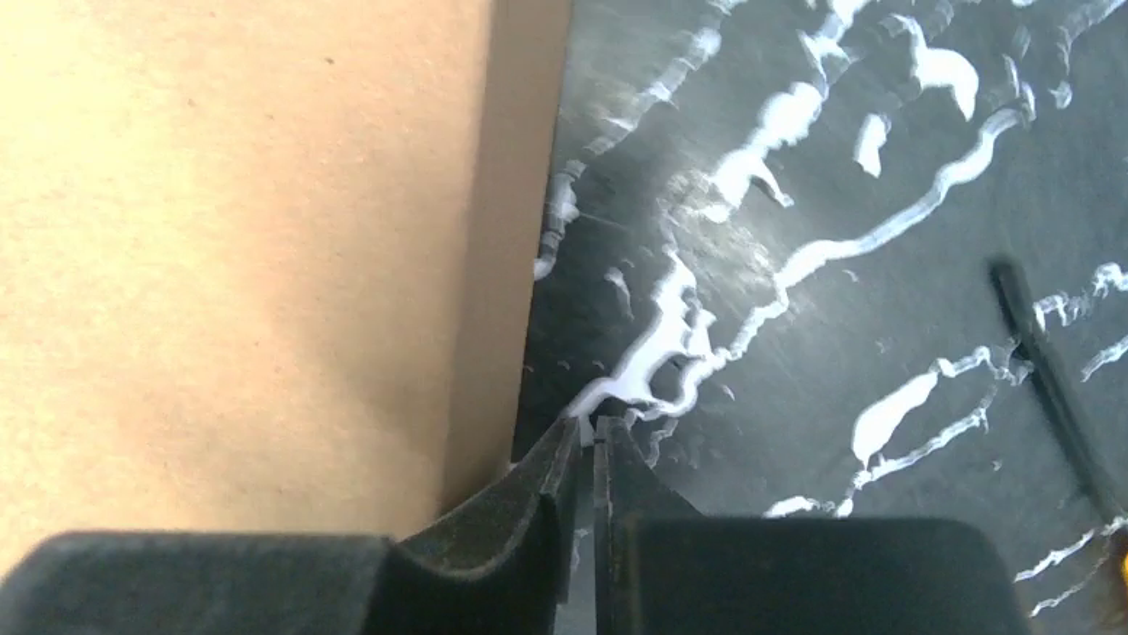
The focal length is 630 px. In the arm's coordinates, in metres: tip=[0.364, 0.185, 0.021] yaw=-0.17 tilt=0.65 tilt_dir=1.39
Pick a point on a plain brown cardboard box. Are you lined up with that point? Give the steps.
Plain brown cardboard box: pixel (275, 170)
Going straight down, the gripper lands at: (584, 423)
Offset right in the image ≈ -0.063 m
Offset up in the image ≈ 0.060 m
Image right, in the arm's axes = (cos(yaw), sin(yaw)) = (cos(-0.17), sin(-0.17)) = (0.986, -0.169)
Image up, in the arm's axes = (-sin(yaw), cos(yaw)) = (0.169, 0.986)
Move = offset right × image right + offset up × image up = -0.063 × (0.986, -0.169) + 0.060 × (0.169, 0.986) = (-0.052, 0.070) m
Target = tip + move = (0.364, 0.185) + (-0.052, 0.070) = (0.312, 0.255) m
Distance to move = √((-0.052)² + 0.070²) = 0.087 m
Lined up (within 0.02 m)? 0.087 ≥ 0.02, so no
